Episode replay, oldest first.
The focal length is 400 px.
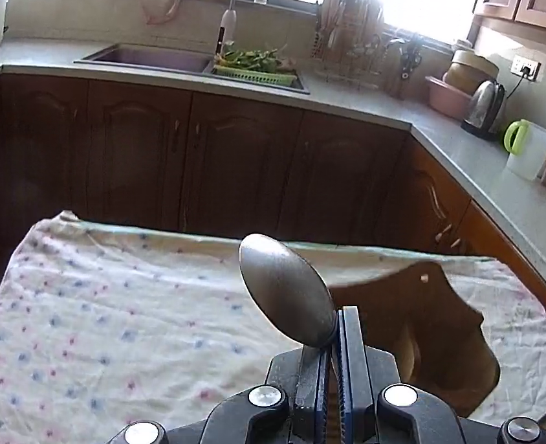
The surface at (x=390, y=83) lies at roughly 1.55 meters from the camera.
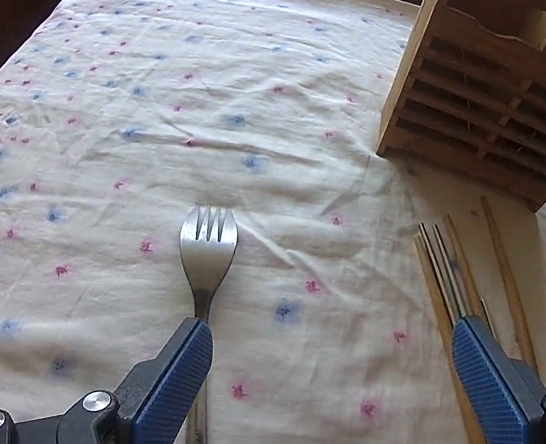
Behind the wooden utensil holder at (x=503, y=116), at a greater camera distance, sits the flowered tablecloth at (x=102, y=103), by 0.04 meters.
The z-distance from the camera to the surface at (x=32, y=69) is 0.28 meters.
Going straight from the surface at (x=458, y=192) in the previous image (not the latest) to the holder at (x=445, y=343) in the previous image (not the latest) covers 0.72 meters.
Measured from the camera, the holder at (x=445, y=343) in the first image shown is 0.31 meters away.
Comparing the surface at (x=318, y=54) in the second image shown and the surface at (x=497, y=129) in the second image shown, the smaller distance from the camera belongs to the surface at (x=497, y=129) in the second image shown.
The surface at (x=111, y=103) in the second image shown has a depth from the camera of 0.26 meters.
